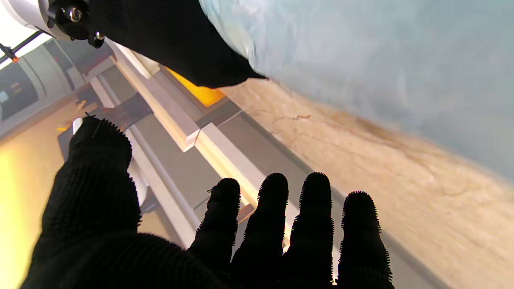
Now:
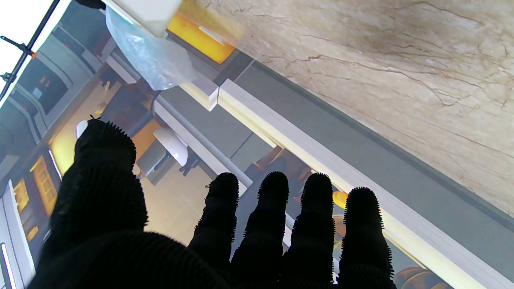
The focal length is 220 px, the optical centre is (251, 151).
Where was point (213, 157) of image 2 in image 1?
[174, 204]
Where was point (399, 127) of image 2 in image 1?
[385, 208]
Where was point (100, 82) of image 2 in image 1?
[76, 100]
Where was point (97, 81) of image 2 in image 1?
[72, 98]
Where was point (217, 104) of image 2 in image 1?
[194, 146]
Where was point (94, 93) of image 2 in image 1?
[64, 110]
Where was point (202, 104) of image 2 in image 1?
[178, 143]
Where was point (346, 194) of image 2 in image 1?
hidden
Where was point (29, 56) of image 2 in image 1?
[9, 59]
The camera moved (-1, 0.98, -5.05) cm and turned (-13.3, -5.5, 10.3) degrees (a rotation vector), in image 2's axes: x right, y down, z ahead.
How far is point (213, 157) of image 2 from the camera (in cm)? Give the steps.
Same point in image 1: (174, 204)
Lens distortion: small
With the camera's turn undone = (174, 204) rotated by (13.3, 5.5, -10.3) degrees = (205, 162)
Disparity in x = 205 − 213 = -8 px, too small to triangulate
Depth ≈ 53.0 cm
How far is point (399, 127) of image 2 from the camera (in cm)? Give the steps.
Same point in image 1: (385, 208)
Lens distortion: small
With the camera's turn undone = (385, 208) rotated by (13.3, 5.5, -10.3) degrees = (417, 130)
Disparity in x = 417 − 399 = 18 px
Pixels from centre = 417 − 251 = 166 px
Depth = (focal length × move right − pixels from centre × move ahead) ÷ disparity = (220 × (-1) − 166 × (-5.05)) ÷ 18 = (-220 − (-838.3)) ÷ 18 = 618.3 ÷ 18 = 34.3 cm
